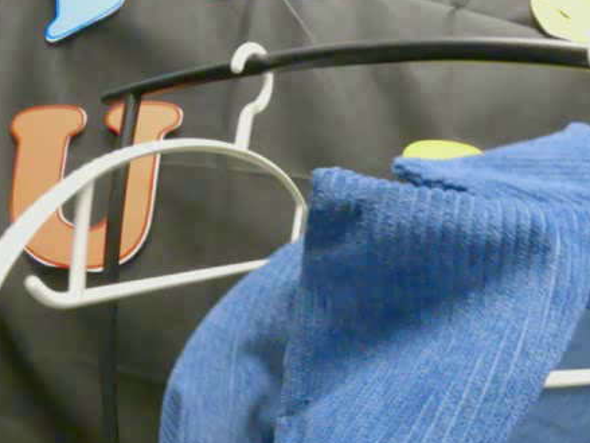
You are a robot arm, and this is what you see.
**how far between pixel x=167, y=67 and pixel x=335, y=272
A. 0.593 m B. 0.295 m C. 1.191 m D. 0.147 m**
A. 0.593 m

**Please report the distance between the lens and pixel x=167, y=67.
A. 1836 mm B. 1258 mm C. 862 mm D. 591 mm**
D. 591 mm

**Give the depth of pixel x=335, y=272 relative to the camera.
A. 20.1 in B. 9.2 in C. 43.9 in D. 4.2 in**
D. 4.2 in

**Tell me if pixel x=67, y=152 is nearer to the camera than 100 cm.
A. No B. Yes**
B. Yes

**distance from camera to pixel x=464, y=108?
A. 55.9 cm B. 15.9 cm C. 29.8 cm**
A. 55.9 cm

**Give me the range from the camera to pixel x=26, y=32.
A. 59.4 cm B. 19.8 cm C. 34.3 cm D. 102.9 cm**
A. 59.4 cm

